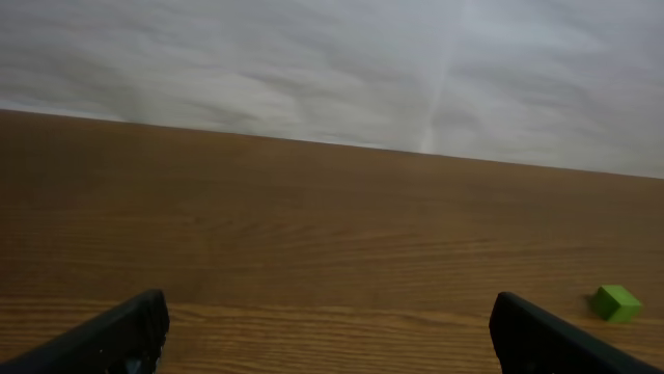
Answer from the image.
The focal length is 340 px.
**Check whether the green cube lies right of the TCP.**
yes

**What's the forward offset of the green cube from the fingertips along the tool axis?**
199 millimetres

